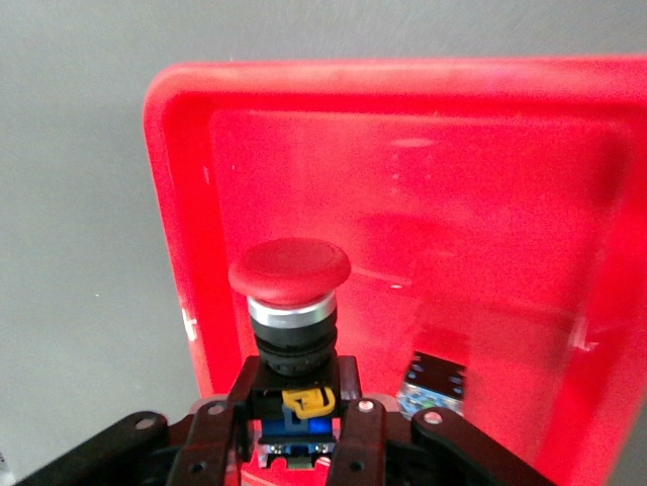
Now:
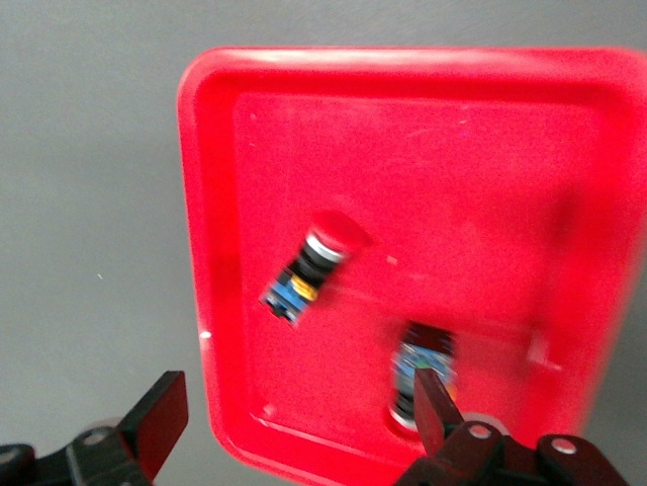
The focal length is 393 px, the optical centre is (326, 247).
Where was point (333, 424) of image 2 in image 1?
hidden
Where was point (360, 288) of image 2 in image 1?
[359, 315]
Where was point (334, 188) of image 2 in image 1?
[324, 213]
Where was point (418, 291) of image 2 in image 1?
[421, 320]
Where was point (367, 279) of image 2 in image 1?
[366, 307]
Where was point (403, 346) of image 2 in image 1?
[406, 382]
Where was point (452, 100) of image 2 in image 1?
[453, 116]
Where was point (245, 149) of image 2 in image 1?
[225, 170]
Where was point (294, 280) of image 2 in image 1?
hidden
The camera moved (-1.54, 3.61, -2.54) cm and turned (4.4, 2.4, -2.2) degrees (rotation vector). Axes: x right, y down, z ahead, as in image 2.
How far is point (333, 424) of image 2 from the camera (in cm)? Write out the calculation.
Match in image 1: hidden, so can't triangulate
Depth by eye ≈ 33.6 cm
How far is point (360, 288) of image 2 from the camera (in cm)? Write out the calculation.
Match in image 1: (359, 315)
Lens distortion: small
Without the rotation = (359, 315) rotated by (-4.4, -2.4, 2.2) degrees = (340, 347)
Parallax in y = 347 − 288 = 59 px
Pixels from centre = 347 − 247 = 100 px
Depth = (focal length × move down − pixels from centre × move ahead) / parallax = (393 × 3.61 − 100 × (-2.54)) / 59 = (1418.73 − (-254)) / 59 = 1672.73 / 59 = 28.4 cm
